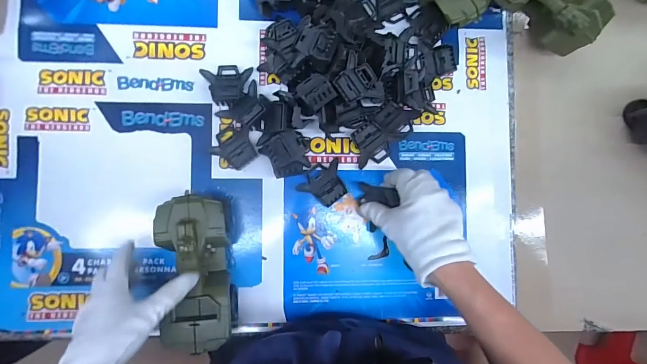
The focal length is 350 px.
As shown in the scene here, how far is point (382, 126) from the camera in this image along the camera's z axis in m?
0.486

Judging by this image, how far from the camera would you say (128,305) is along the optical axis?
34.3cm

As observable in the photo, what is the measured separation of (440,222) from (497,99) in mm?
230

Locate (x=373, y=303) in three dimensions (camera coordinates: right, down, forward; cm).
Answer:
(6.9, 16.8, 48.6)

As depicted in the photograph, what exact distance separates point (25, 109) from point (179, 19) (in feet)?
0.763

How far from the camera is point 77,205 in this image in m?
0.473

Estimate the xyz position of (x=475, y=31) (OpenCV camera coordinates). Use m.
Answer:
(0.222, -0.220, 0.515)

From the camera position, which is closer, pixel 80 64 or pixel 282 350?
pixel 282 350

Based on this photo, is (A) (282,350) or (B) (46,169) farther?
(B) (46,169)

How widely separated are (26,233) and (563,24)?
2.454 ft

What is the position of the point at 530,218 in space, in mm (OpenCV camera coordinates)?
(299, 53, 508)

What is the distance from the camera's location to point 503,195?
50.4 centimetres

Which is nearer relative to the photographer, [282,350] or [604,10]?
[282,350]

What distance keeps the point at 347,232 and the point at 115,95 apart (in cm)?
36.5

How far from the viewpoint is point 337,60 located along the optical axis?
44.5 centimetres

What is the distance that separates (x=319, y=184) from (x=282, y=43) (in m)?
0.190

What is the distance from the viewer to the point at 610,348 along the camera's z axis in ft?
3.608

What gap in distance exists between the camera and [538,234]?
1.655 feet

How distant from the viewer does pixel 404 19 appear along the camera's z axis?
0.501 meters

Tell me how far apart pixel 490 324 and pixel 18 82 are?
2.075 feet

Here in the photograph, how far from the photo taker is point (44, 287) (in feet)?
1.486
